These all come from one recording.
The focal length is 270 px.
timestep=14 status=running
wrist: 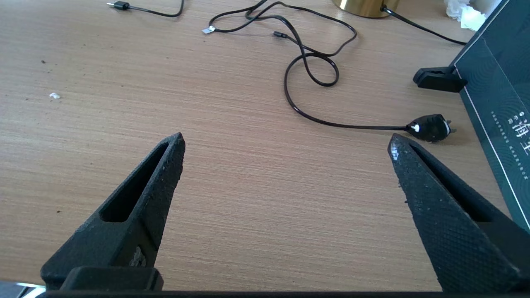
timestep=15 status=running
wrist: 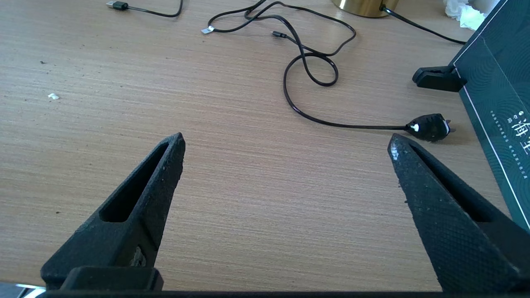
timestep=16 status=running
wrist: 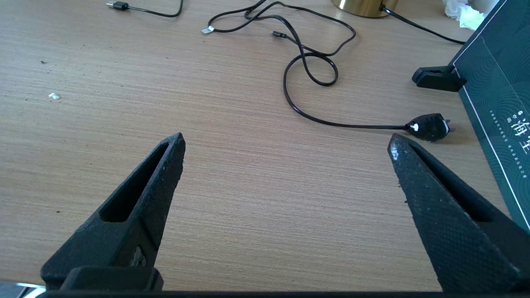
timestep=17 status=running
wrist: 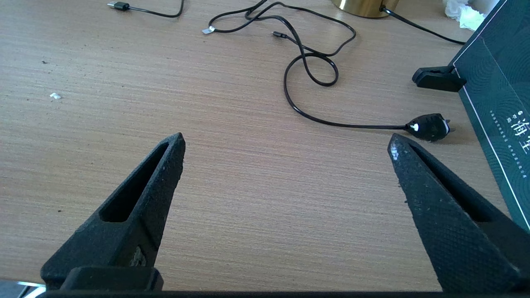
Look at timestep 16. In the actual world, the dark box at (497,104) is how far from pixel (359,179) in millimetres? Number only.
183

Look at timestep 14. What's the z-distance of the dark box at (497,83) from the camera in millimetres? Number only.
299

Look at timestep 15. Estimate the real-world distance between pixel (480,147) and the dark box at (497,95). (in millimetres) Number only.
60

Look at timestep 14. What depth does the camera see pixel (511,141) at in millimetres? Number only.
273

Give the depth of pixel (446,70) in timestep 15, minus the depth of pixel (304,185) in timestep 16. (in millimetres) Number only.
91

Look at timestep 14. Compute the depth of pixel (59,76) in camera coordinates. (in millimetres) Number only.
317

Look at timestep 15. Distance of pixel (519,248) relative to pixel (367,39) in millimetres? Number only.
402

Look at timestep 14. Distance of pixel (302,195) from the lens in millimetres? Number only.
257

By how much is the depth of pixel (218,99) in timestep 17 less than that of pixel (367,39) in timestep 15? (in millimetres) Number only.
86

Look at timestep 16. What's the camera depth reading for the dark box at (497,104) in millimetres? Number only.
294

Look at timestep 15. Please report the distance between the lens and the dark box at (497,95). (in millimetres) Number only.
296

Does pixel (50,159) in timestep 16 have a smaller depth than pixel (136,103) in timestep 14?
Yes

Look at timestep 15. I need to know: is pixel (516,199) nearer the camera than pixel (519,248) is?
No

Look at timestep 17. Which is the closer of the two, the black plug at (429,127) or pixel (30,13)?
black plug at (429,127)

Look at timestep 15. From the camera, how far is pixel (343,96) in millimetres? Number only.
334

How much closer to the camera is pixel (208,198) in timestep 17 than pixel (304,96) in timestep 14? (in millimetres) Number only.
83

